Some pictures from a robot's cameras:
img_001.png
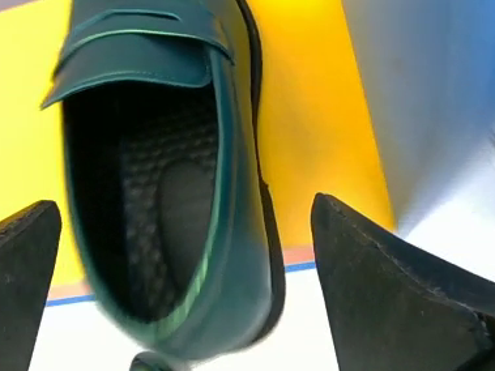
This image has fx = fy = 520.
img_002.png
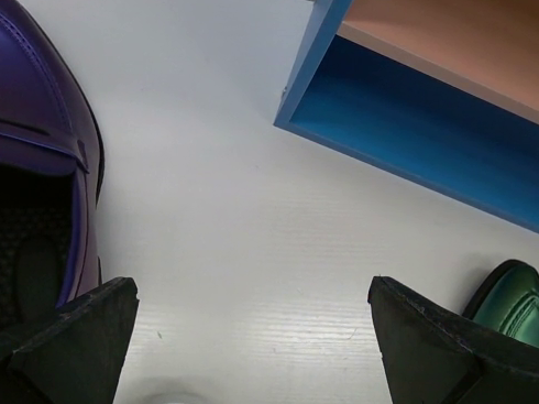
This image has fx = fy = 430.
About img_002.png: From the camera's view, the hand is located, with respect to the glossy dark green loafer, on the left.
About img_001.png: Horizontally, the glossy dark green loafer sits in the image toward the left.
